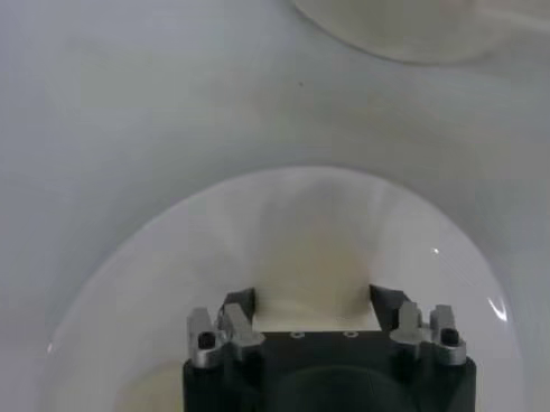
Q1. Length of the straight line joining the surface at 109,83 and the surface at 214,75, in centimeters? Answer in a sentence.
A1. In the real scene, the surface at 109,83 and the surface at 214,75 are separated by 6.3 centimeters, point to point.

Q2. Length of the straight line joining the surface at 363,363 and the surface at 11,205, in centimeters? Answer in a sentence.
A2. In the real scene, the surface at 363,363 and the surface at 11,205 are separated by 20.9 centimeters, point to point.

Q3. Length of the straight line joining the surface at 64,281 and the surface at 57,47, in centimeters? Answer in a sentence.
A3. In the real scene, the surface at 64,281 and the surface at 57,47 are separated by 13.7 centimeters, point to point.

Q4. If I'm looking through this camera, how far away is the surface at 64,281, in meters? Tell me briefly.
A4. The surface at 64,281 sits 0.222 meters from the camera.

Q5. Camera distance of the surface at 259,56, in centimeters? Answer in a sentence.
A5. From the lens, the surface at 259,56 is about 24.7 centimeters away.

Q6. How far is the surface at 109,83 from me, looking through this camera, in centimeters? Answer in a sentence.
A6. The camera is separated from the surface at 109,83 by 23.0 centimeters.

